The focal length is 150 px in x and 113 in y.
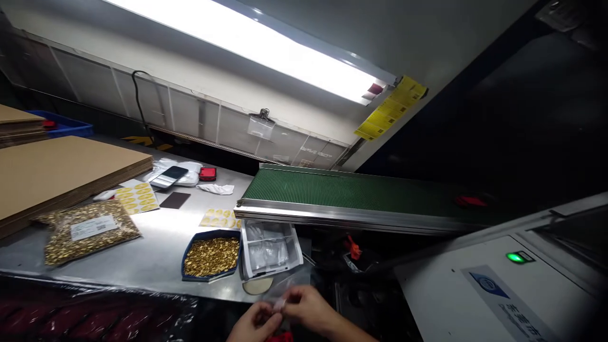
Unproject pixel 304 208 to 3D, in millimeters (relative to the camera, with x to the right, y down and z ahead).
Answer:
(11, 186, 553)

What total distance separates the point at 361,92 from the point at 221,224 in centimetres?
87.6

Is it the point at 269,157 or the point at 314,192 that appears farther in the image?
the point at 269,157

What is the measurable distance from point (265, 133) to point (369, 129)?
0.472m

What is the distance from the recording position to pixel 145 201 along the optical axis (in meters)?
0.610

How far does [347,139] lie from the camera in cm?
74.5

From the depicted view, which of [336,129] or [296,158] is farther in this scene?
[296,158]

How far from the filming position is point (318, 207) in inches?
21.74

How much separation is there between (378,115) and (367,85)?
13.5cm

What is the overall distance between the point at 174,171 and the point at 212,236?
1.629 ft

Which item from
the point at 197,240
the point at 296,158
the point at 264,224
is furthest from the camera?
the point at 296,158

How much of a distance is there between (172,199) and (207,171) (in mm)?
229

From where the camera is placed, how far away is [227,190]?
78.8cm

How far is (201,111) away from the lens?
27.43 inches

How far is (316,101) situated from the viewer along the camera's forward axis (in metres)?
0.653

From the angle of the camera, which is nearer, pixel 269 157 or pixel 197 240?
pixel 197 240

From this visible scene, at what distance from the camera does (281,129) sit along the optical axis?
2.358 feet

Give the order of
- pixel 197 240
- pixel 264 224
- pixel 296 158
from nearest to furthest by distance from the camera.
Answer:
pixel 197 240, pixel 264 224, pixel 296 158

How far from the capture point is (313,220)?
0.589 m

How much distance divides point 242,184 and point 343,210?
0.615 m

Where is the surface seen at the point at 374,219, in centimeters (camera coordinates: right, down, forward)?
(28.4, 25.0, 57.1)

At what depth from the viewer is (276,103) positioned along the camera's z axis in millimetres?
656

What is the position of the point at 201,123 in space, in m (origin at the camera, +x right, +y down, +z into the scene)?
(-0.501, -0.311, 0.738)
